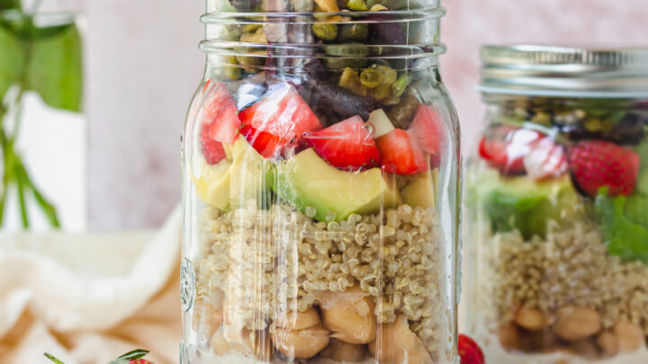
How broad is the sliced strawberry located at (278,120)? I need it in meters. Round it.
Just about 0.02 m.

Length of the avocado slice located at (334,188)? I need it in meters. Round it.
Roughly 0.04 m at its longest.

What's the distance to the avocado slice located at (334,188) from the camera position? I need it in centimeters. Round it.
About 36 cm.

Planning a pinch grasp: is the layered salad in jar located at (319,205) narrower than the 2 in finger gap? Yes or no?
no

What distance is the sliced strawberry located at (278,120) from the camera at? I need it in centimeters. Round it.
36 cm from the camera.

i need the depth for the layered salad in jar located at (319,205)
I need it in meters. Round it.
The depth is 0.36 m.

